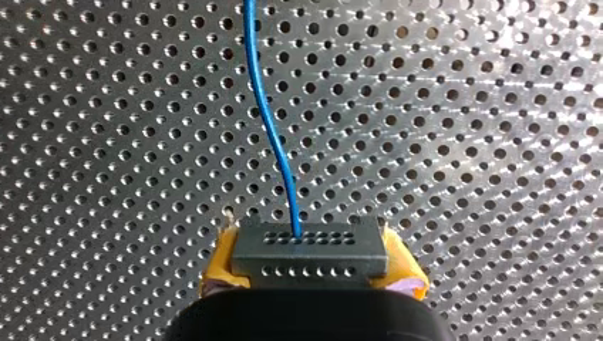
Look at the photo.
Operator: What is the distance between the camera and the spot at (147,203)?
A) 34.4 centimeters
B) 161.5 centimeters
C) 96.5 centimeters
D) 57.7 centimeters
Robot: A) 34.4 centimeters
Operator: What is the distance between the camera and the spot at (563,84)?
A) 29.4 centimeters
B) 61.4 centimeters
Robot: A) 29.4 centimeters
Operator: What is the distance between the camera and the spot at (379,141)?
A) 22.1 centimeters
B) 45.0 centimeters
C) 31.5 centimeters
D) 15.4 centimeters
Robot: C) 31.5 centimeters
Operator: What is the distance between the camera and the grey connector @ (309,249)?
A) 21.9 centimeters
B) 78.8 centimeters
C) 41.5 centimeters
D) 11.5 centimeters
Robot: D) 11.5 centimeters
